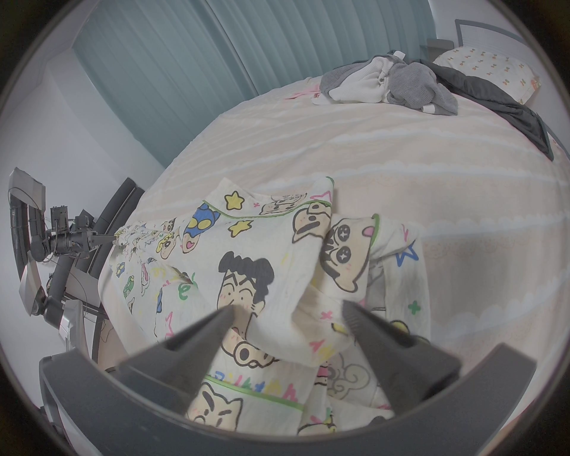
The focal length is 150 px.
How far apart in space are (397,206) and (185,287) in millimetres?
200

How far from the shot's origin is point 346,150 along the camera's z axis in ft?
0.587

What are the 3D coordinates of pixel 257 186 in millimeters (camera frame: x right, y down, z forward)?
(-38, -57, 206)

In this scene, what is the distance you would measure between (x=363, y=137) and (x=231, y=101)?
154.5 cm

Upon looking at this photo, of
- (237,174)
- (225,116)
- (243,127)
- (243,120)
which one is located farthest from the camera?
(225,116)

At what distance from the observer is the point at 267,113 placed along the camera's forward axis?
17.07 inches

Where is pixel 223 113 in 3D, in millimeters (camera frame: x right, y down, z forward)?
(-483, -905, 989)

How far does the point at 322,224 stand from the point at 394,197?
0.280ft

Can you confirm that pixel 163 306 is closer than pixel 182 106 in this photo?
Yes

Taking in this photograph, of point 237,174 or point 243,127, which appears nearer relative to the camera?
point 237,174

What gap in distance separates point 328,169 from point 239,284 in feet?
0.505

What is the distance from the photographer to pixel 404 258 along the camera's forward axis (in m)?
0.086

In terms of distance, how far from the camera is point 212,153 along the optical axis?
404 mm

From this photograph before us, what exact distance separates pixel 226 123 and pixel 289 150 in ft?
2.077

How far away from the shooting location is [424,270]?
0.075 metres

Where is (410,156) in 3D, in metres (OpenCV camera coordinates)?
(0.148, -0.084, 0.139)

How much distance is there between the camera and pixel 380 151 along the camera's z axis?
15.9cm

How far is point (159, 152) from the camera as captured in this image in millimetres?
1550

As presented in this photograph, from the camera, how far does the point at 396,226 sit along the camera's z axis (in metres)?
0.090

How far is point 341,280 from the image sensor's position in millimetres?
88

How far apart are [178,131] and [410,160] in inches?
82.62

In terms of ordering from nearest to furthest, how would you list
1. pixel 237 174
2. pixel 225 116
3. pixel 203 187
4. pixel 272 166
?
pixel 272 166 < pixel 237 174 < pixel 203 187 < pixel 225 116

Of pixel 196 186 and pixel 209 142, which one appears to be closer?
pixel 196 186
